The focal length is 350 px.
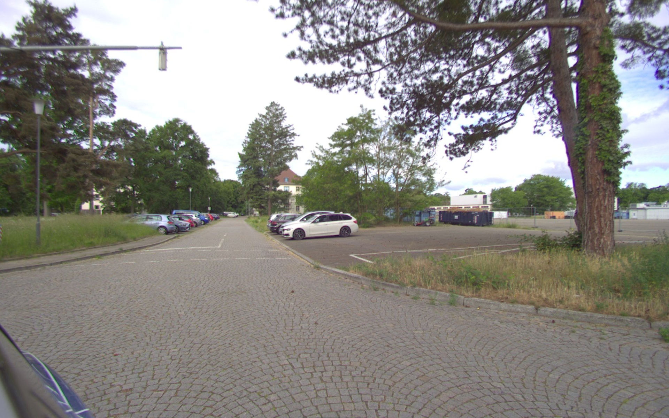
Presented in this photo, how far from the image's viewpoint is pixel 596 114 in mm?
8373

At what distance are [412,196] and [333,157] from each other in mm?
8451

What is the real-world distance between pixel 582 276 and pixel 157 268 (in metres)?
9.75

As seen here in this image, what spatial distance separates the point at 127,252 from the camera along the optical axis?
1405 cm

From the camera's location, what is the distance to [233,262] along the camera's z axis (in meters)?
10.4

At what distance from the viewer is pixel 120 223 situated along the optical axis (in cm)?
1908

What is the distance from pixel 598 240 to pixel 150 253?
14041mm

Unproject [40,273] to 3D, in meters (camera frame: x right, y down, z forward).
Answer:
(-7.32, 1.63, 8.83)

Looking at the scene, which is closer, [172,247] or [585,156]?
[585,156]

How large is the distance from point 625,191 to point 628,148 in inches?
39.7

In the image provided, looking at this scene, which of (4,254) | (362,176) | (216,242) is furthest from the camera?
(362,176)

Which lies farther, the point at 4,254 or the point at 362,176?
the point at 362,176

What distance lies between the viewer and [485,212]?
3664 cm

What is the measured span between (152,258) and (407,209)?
24.0 meters

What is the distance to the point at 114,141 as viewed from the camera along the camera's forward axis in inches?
2545

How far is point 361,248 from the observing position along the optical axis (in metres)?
13.8

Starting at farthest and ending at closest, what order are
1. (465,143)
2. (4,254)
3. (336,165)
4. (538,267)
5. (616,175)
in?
(336,165), (465,143), (4,254), (616,175), (538,267)

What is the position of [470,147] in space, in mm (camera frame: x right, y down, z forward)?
(6173, -2554, 15180)

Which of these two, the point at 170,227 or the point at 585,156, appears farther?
the point at 170,227

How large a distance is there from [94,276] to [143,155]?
259ft

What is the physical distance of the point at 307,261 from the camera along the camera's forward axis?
11.2 metres

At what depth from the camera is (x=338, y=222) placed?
20.4 m

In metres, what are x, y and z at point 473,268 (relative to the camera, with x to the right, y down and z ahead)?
(3.17, 1.29, 7.68)
